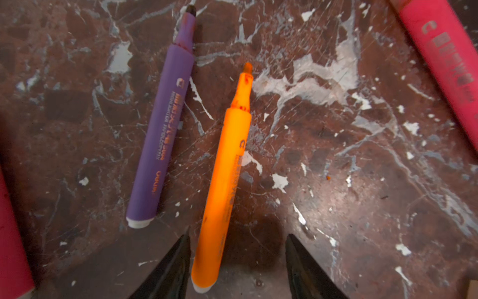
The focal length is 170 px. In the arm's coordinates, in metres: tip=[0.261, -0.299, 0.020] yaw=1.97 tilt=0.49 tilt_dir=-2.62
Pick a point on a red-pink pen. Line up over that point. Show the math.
Red-pink pen: pixel (429, 18)
Going straight down, the gripper lands at: (238, 235)
Gap right in the picture: about 0.100 m
Gap up in the picture: about 0.113 m
Picture right, in the arm's axes = (cos(yaw), sin(yaw)) = (cos(1.97), sin(1.97)) = (-0.389, 0.921)
Picture up, in the arm's axes = (-sin(yaw), cos(yaw)) = (-0.921, -0.389)
Move = gap right * picture right + gap up * picture up = 0.100 * (-0.389, 0.921) + 0.113 * (-0.921, -0.389) = (-0.143, 0.048) m
Target = tip + move = (0.261, -0.299) + (-0.143, 0.048) = (0.118, -0.251) m
Length of the move = sqrt((-0.143)^2 + 0.048^2) = 0.151 m
Lined up before moving (within 0.02 m)? 0.151 >= 0.02, so no
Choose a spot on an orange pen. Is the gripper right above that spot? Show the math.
Orange pen: pixel (234, 133)
Going straight down, the gripper lands at: (238, 235)
Gap right in the picture: about 0.000 m
Gap up in the picture: about 0.059 m
Picture right, in the arm's axes = (cos(yaw), sin(yaw)) = (cos(1.97), sin(1.97)) = (-0.389, 0.921)
Picture up, in the arm's axes = (-sin(yaw), cos(yaw)) = (-0.921, -0.389)
Move = gap right * picture right + gap up * picture up = 0.000 * (-0.389, 0.921) + 0.059 * (-0.921, -0.389) = (-0.054, -0.023) m
Target = tip + move = (0.261, -0.299) + (-0.054, -0.023) = (0.207, -0.322) m
Length of the move = sqrt((-0.054)^2 + (-0.023)^2) = 0.059 m
Lined up (within 0.02 m)? 0.059 >= 0.02, so no
